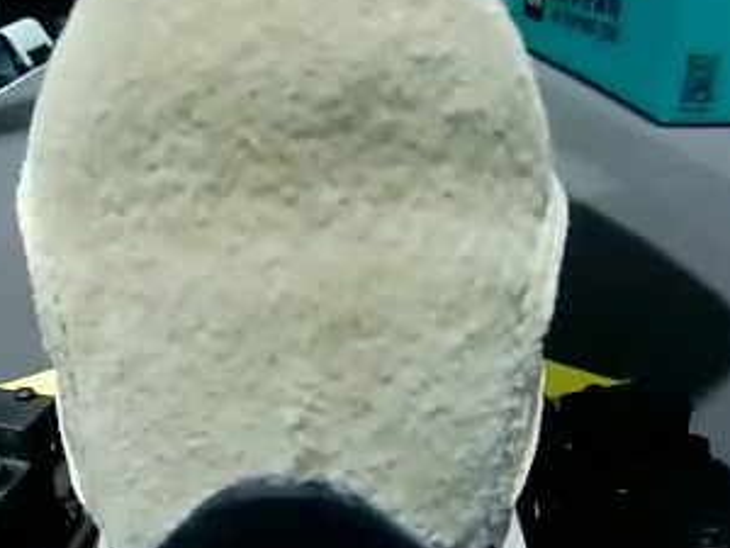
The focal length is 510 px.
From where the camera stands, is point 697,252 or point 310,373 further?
point 697,252

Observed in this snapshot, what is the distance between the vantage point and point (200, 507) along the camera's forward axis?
0.178 feet

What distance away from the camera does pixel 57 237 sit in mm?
51

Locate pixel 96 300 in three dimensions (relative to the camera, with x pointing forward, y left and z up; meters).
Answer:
(0.052, 0.029, -0.004)

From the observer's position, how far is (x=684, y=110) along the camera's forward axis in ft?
1.132

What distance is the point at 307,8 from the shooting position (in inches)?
1.82

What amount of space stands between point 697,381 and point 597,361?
38mm

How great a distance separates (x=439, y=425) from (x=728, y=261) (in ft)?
0.710

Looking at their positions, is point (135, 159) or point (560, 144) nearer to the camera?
point (135, 159)

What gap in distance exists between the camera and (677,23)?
30.6cm

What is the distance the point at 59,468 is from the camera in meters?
0.073

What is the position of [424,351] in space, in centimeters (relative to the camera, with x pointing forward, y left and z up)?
(5.6, -0.7, -0.9)

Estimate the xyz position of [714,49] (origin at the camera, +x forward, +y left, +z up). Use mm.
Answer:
(318, -289, 160)

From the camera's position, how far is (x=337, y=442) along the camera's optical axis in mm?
55

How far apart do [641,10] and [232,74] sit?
0.428m

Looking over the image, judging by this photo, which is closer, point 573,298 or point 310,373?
point 310,373

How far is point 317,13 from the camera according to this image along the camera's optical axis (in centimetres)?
4.6

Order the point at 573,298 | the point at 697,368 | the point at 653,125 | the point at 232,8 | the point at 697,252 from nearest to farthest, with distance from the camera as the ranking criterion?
the point at 232,8
the point at 697,368
the point at 573,298
the point at 697,252
the point at 653,125

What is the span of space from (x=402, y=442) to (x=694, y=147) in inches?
14.45

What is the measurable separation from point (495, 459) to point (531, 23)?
1.988 feet

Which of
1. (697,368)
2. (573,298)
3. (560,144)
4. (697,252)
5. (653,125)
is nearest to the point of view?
(697,368)

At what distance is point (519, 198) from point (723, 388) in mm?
142

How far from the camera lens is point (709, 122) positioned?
14.00 inches
